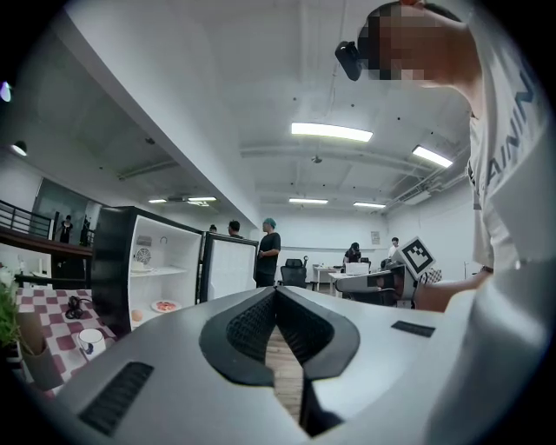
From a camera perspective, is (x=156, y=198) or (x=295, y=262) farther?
(x=156, y=198)

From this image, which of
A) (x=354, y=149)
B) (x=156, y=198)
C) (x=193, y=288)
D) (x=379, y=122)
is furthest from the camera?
(x=156, y=198)

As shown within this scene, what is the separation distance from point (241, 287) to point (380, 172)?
4.432 meters

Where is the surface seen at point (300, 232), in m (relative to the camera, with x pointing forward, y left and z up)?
(4.985, -0.960, -0.366)

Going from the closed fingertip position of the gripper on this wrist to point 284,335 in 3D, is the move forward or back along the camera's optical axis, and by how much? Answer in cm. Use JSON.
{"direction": "back", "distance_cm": 2.3}

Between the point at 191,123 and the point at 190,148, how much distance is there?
0.330 metres

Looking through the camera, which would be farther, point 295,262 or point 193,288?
point 295,262

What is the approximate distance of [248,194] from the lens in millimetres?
3863

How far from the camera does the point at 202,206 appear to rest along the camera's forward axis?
491.8cm

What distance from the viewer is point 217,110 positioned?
1703mm

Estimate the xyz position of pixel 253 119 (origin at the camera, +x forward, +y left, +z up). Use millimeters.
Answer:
(2204, 436, 2065)

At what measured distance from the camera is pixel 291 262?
2.525 meters

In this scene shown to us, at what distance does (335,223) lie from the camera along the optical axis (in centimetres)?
500.1

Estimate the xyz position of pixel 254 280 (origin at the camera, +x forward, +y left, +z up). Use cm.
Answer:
(88.2, 14.9, -40.7)

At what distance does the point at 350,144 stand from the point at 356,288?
3378 mm

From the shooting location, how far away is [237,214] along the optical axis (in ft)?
11.868

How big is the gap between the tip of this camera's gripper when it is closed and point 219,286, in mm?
727

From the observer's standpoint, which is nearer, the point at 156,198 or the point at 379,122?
the point at 379,122

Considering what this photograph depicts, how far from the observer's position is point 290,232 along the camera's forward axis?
5005 mm

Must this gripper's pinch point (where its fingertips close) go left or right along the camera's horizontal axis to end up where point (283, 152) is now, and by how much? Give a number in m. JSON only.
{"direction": "right", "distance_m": 0.192}

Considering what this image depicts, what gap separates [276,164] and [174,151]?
2.624 metres

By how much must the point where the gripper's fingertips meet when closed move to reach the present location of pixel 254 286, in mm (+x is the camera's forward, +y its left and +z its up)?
(753, 155, -391)

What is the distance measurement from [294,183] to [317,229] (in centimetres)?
200.9

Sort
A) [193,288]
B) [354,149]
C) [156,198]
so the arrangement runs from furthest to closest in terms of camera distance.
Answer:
[156,198] > [354,149] > [193,288]

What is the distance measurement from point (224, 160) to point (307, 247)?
12.997ft

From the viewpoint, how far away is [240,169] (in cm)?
306.2

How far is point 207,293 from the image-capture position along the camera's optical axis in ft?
1.980
